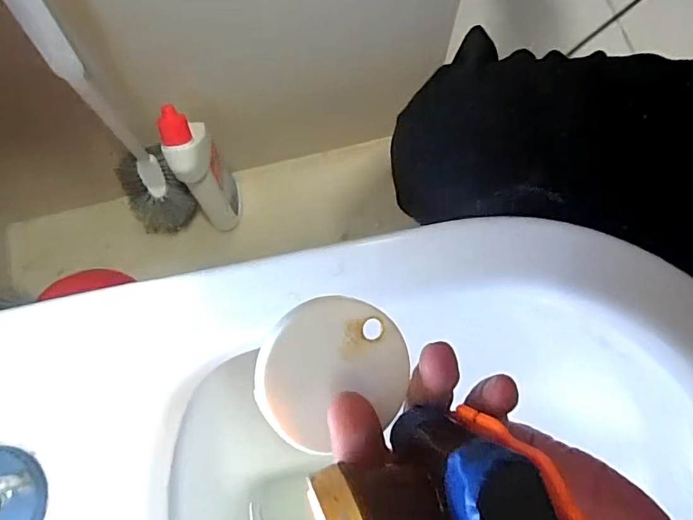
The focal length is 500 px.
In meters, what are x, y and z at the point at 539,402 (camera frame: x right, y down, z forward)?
(0.151, 0.111, 0.387)

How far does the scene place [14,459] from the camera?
10.98 inches

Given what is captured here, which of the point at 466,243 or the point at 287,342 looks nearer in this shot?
the point at 287,342

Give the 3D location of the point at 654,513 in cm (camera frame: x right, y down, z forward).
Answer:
(12.3, 10.1, 19.9)

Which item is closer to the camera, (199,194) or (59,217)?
(199,194)

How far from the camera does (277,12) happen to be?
0.545m

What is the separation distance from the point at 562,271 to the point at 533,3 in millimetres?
730

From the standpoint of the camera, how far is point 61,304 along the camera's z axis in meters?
0.305

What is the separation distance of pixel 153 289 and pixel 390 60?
462mm

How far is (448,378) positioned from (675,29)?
107.6cm

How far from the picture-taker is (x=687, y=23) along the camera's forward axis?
3.087ft

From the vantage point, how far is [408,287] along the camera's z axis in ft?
1.022

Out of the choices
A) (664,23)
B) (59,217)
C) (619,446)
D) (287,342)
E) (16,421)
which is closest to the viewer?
(287,342)

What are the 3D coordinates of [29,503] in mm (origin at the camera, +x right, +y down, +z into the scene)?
(-170, 131, 268)

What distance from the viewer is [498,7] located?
2.783 ft

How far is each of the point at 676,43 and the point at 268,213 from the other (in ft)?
2.795

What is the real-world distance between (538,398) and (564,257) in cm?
13.5

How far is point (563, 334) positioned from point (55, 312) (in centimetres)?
35.5

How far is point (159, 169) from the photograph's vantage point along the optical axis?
0.627 meters

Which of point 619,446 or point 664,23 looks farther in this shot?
point 664,23

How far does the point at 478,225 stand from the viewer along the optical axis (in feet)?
1.035

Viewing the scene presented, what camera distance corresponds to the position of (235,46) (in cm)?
56.3

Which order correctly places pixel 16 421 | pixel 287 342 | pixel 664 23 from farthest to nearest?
pixel 664 23
pixel 16 421
pixel 287 342
